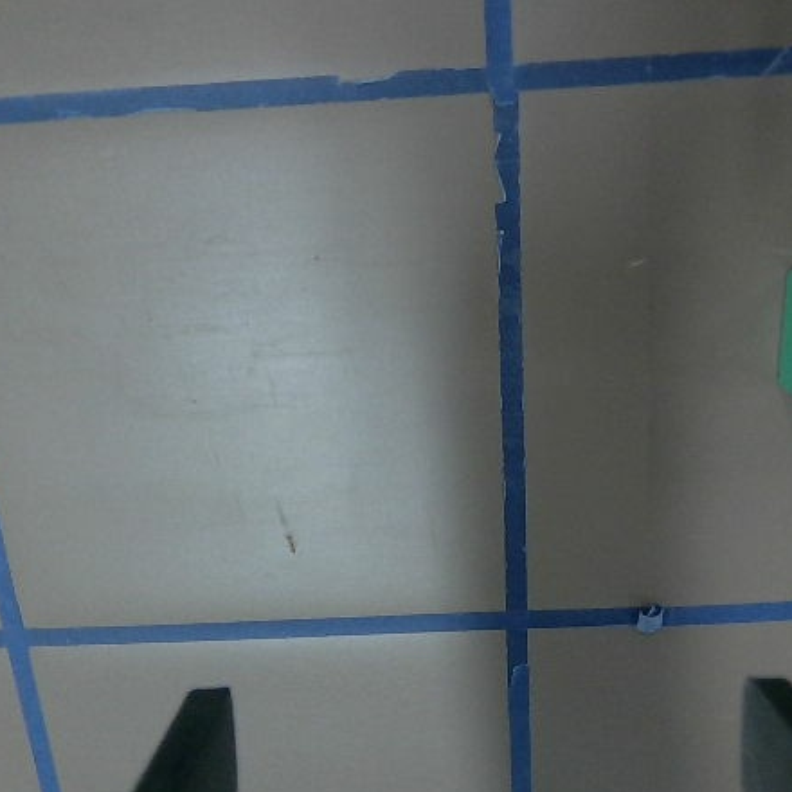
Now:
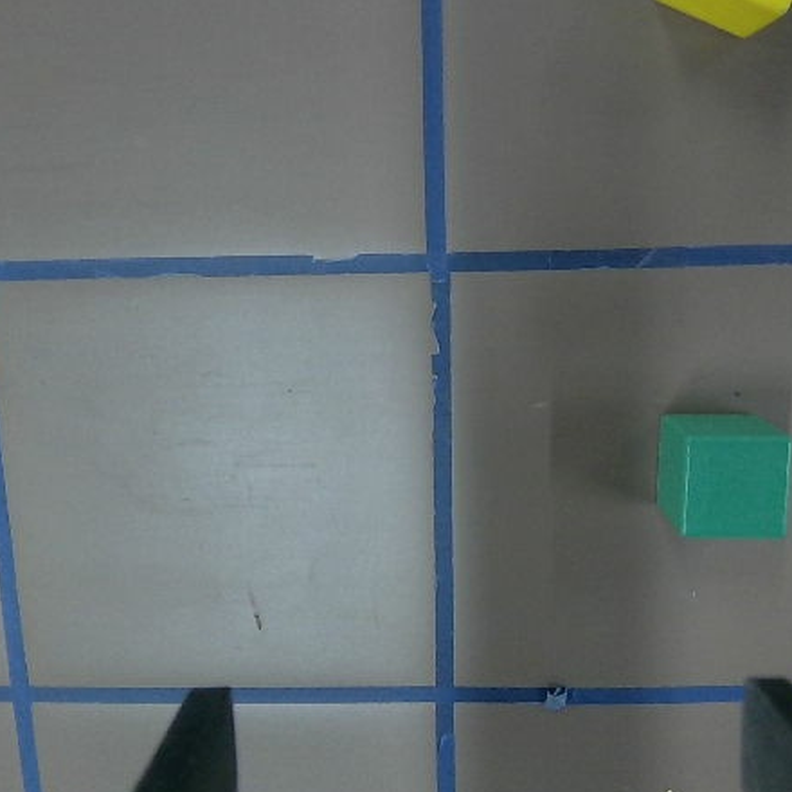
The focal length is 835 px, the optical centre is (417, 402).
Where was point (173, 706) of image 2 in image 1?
[196, 645]
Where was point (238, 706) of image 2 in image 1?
[272, 642]
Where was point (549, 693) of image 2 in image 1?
[642, 614]
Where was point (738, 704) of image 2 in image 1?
out of view
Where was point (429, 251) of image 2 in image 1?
[490, 64]
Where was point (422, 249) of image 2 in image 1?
[480, 61]
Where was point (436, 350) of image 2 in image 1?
[502, 196]
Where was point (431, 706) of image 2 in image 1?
[500, 634]
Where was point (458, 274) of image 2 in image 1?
[528, 93]
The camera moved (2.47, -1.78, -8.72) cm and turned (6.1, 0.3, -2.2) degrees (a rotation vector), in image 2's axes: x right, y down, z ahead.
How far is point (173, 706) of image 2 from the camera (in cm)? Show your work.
Match in image 1: (196, 645)
Lens distortion: small
Corrected for the turn = (196, 645) rotated by (-6.1, -0.3, 2.2) degrees = (172, 736)
Shift in y = 736 - 706 = 30 px
Pixels from centre = 736 - 402 = 334 px
Depth = (focal length · move down - pixels from centre · move ahead) / shift = (835 · (-1.78) - 334 · (-8.72)) / 30 = (-1486.3 - (-2912.48)) / 30 = 1426.18 / 30 = 47.5 cm
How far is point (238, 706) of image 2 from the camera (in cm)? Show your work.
Match in image 1: (272, 642)
Lens distortion: small
Corrected for the turn = (272, 642) rotated by (-6.1, -0.3, 2.2) degrees = (251, 736)
Shift in y = 736 - 706 = 30 px
Pixels from centre = 736 - 402 = 334 px
Depth = (focal length · move down - pixels from centre · move ahead) / shift = (835 · (-1.78) - 334 · (-8.72)) / 30 = (-1486.3 - (-2912.48)) / 30 = 1426.18 / 30 = 47.5 cm
